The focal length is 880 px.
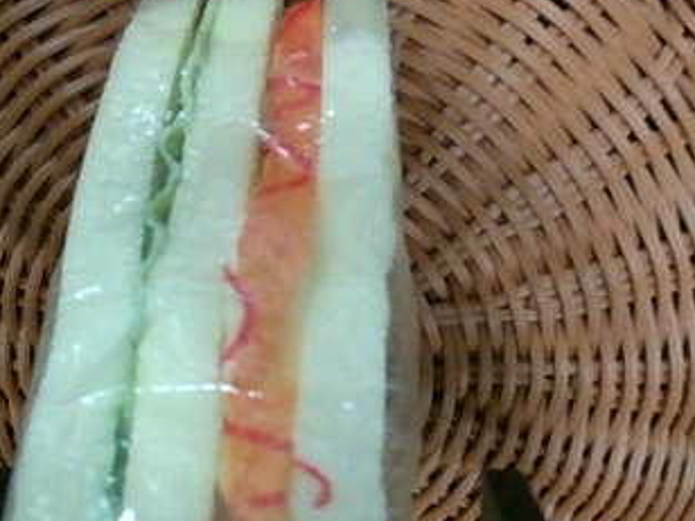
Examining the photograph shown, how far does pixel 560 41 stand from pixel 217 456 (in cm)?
10.9

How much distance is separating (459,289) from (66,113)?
0.093 meters

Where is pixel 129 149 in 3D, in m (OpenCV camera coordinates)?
(-0.035, -0.018, 0.138)

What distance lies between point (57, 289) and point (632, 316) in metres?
0.119

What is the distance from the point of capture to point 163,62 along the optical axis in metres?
0.145

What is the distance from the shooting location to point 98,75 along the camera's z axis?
179 millimetres

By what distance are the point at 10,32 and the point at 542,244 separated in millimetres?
121

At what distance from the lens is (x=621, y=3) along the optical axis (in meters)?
0.172

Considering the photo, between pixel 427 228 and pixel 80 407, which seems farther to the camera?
pixel 427 228

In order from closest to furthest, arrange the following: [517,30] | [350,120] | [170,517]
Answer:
[170,517] → [350,120] → [517,30]

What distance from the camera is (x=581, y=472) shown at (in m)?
0.203

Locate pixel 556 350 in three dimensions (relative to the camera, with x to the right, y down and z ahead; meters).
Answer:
(0.045, 0.019, 0.194)

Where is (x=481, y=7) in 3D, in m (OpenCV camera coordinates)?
(0.027, -0.051, 0.174)

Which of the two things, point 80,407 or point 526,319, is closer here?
point 80,407

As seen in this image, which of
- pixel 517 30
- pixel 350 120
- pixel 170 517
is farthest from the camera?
pixel 517 30

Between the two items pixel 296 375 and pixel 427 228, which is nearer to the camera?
pixel 296 375

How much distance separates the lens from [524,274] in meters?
0.190

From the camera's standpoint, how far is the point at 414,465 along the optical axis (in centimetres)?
13.9

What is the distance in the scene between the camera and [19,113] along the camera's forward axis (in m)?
0.183

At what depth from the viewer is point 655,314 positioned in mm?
190

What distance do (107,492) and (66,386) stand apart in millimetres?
17

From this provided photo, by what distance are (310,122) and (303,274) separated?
2.6cm

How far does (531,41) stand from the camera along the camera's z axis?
17.6cm
